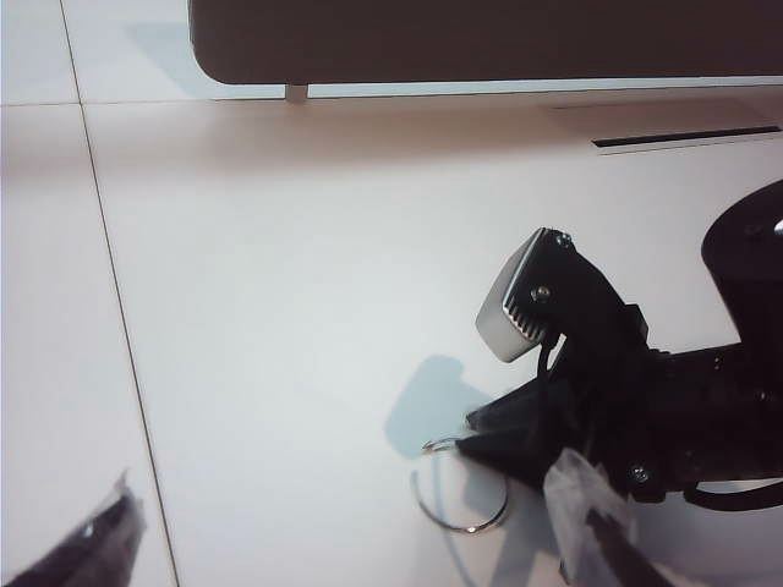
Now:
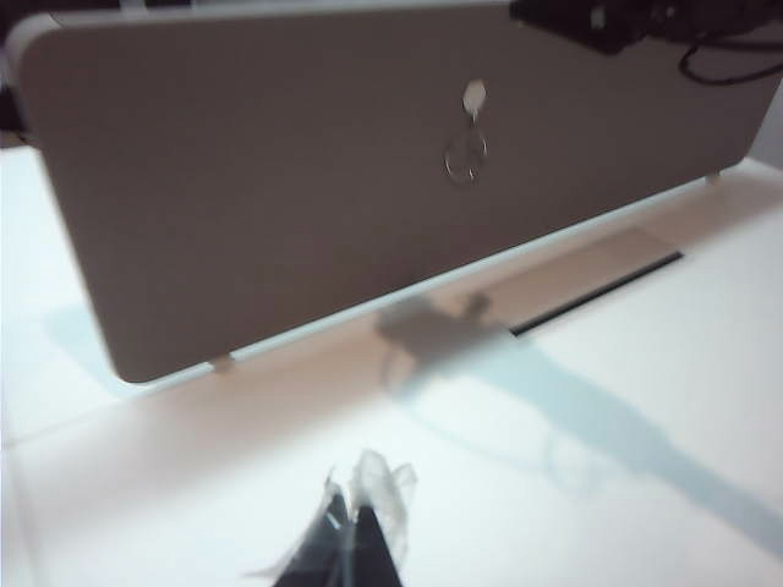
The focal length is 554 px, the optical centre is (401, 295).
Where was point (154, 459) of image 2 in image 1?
[223, 147]
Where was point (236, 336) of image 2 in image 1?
[318, 63]
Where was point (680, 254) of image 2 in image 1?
[777, 129]
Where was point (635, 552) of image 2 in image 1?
[689, 321]
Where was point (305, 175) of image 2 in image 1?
out of view
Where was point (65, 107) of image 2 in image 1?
out of view
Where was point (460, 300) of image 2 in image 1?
[543, 109]
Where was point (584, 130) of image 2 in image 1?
out of view
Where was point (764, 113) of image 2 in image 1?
out of view
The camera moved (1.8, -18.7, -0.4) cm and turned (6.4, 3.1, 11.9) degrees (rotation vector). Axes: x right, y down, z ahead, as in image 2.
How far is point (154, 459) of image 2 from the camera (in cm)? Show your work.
Match in image 1: (223, 147)
Lens distortion: small
With the camera's turn undone = (223, 147) rotated by (-6.4, -3.1, -11.9) degrees = (173, 252)
Disparity in y = 252 − 459 = -207 px
Pixels from centre = 252 − 295 = -43 px
Depth = (focal length × move down − pixels from centre × move ahead) ÷ disparity = (554 × (-18.7) − (-43) × (-0.4)) ÷ (-207) = (-10359.8 − 17.2) ÷ (-207) = -10377 ÷ (-207) = 50.1 cm
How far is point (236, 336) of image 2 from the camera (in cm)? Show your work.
Match in image 1: (318, 63)
Lens distortion: small
With the camera's turn undone = (318, 63) rotated by (-6.4, -3.1, -11.9) degrees = (252, 154)
Disparity in y = 154 − 336 = -182 px
Pixels from centre = 154 − 295 = -141 px
Depth = (focal length × move down − pixels from centre × move ahead) ÷ disparity = (554 × (-18.7) − (-141) × (-0.4)) ÷ (-182) = (-10359.8 − 56.4) ÷ (-182) = -10416.2 ÷ (-182) = 57.2 cm
